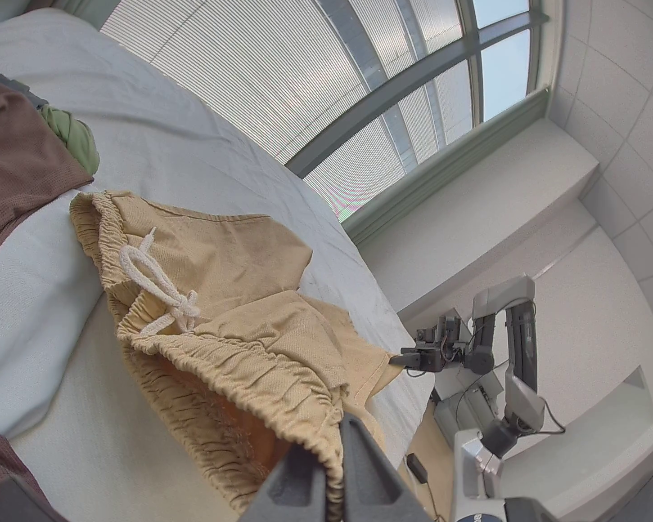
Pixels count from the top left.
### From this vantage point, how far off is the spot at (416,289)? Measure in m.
Close to 2.037 meters.

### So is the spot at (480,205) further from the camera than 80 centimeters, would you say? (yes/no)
Yes.

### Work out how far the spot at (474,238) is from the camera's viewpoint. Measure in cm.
Roughly 191.3 centimeters.

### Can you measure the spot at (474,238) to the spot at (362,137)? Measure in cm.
They're about 131.0 centimeters apart.

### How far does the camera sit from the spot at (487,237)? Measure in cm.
It's 185.9 centimeters away.

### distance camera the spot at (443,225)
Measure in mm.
Estimated at 2073 millimeters.

